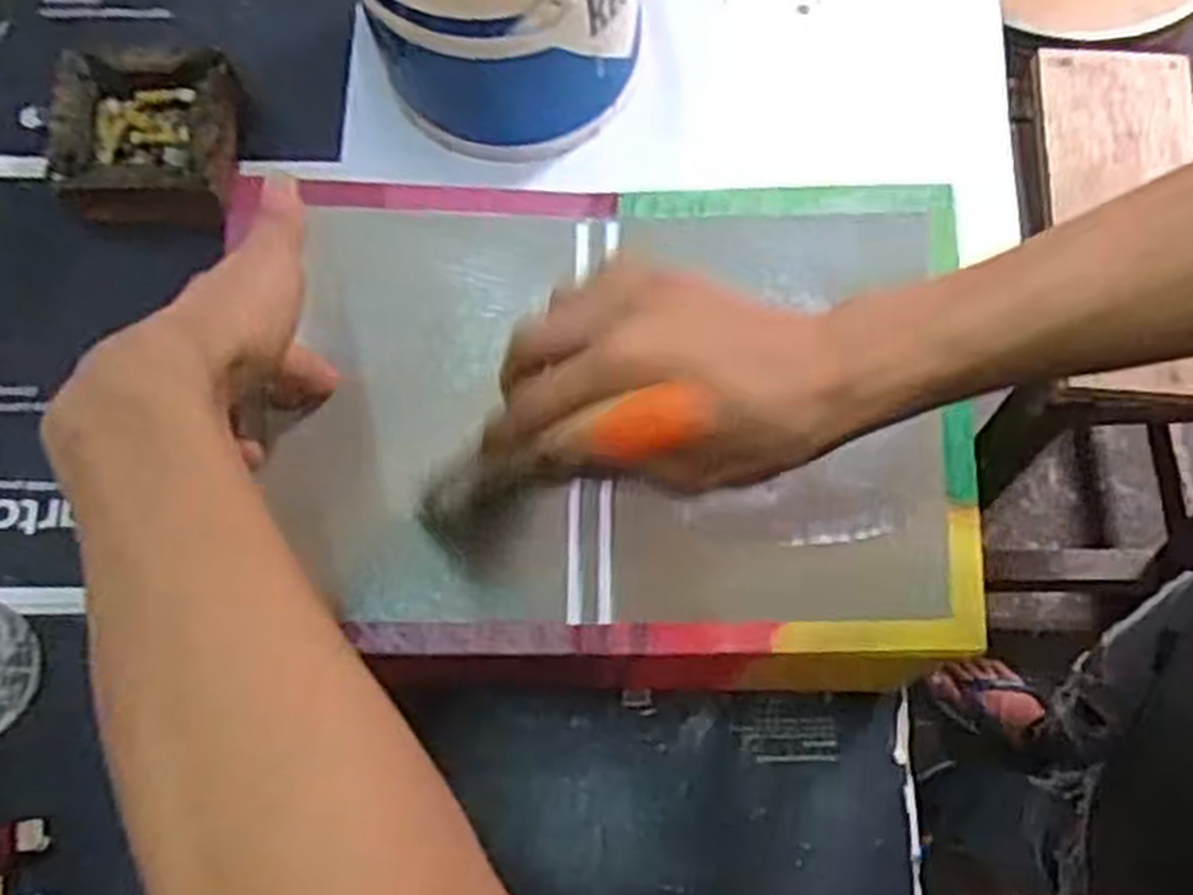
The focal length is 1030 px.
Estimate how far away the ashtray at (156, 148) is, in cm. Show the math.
Edge pixels: (46, 129), (241, 129)
Actual size ~ 12.4 cm
Apparent size = 241 - 46 = 195 px
Depth = focal length * actual size / apparent size = 1030 * 12.4 / 195 = 65.5 cm
